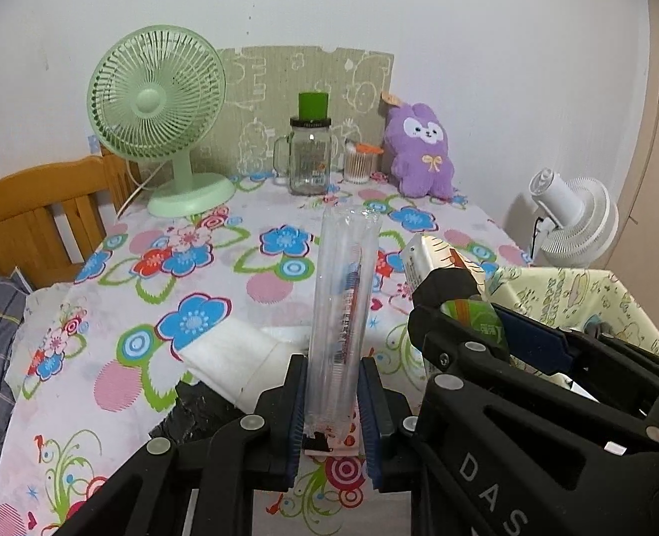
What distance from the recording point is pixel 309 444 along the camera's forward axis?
0.658ft

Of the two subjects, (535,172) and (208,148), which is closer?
(208,148)

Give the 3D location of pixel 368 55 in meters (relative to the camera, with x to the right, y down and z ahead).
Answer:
(0.080, -0.446, 0.530)

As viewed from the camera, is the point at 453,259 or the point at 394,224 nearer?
the point at 453,259

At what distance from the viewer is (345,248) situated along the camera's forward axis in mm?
128

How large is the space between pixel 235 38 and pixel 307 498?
2.304ft

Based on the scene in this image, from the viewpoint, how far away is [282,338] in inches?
10.74

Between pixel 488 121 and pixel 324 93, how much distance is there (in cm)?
45.7

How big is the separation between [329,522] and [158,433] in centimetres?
13.7

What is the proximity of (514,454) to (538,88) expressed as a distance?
93.7 centimetres

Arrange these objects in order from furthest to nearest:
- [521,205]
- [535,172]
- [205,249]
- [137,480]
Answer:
1. [521,205]
2. [535,172]
3. [205,249]
4. [137,480]

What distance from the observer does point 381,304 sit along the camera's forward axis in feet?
1.087

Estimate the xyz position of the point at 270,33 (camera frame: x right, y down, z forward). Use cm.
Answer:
(-11.6, -46.7, 47.2)

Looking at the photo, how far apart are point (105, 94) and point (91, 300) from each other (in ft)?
0.948

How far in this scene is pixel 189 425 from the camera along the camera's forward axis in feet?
0.570

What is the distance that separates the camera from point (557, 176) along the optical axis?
595 mm

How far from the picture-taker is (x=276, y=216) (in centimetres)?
48.5

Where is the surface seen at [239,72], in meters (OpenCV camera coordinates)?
(-0.179, -0.395, 0.512)

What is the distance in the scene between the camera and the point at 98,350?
250 mm

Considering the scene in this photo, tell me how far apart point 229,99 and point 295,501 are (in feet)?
2.153

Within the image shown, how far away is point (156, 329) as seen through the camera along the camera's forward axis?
11.14 inches

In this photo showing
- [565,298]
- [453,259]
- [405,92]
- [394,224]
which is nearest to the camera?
[453,259]

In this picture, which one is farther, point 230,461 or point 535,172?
point 535,172
